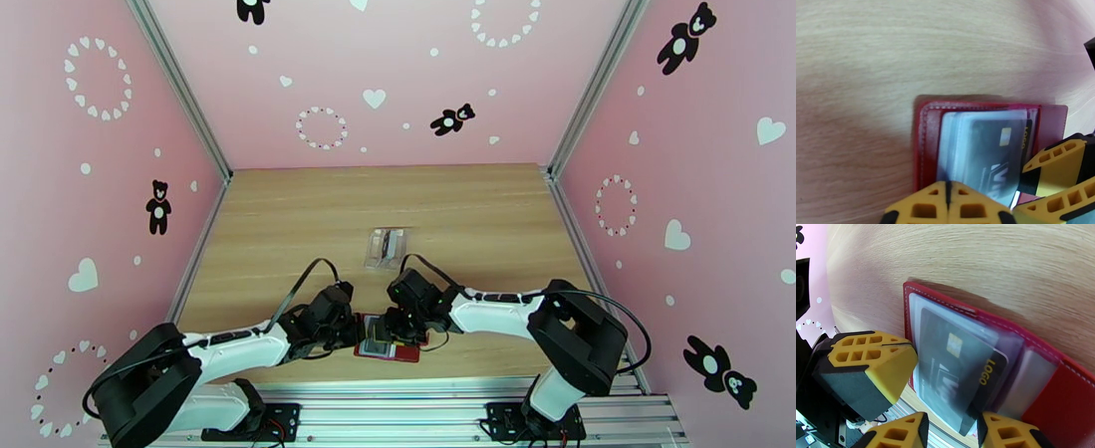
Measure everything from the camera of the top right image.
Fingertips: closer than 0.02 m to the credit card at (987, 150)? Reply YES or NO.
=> NO
